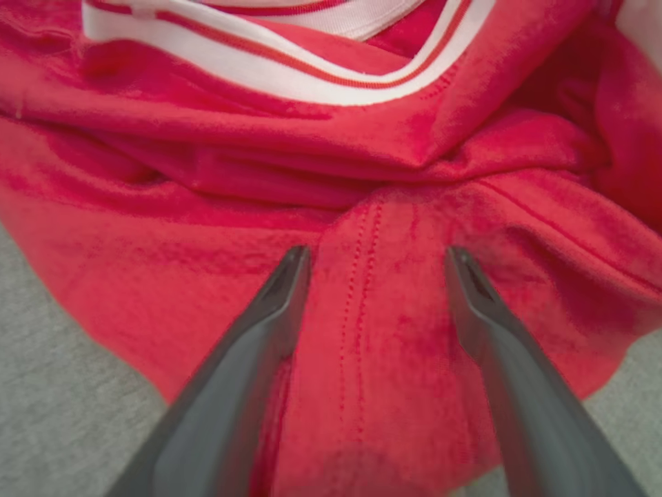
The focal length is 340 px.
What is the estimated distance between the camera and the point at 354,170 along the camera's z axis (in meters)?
0.099

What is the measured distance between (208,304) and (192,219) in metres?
0.027

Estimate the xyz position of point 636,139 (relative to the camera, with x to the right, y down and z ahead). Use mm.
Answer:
(82, -29, 79)

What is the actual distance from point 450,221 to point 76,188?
0.115 meters

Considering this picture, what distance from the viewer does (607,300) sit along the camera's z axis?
8.7cm

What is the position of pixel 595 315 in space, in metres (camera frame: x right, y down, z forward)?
(0.078, 0.020, 0.092)

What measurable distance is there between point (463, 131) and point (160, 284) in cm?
9.9

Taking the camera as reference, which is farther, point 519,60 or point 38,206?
point 38,206

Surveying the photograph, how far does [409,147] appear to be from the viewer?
0.096 metres

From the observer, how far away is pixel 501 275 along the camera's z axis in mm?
97

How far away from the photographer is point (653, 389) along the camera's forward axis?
0.318 ft

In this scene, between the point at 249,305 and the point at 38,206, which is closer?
the point at 249,305

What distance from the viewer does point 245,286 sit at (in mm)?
103

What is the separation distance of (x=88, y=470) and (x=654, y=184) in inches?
6.16

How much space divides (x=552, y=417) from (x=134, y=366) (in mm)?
97

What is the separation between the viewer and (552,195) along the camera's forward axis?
0.092 meters

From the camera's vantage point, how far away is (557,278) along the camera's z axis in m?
0.093

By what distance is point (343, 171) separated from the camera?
100mm

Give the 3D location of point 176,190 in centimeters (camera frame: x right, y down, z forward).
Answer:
(-4.8, -1.8, 10.9)

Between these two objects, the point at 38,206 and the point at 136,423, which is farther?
the point at 38,206

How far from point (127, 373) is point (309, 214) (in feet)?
0.215
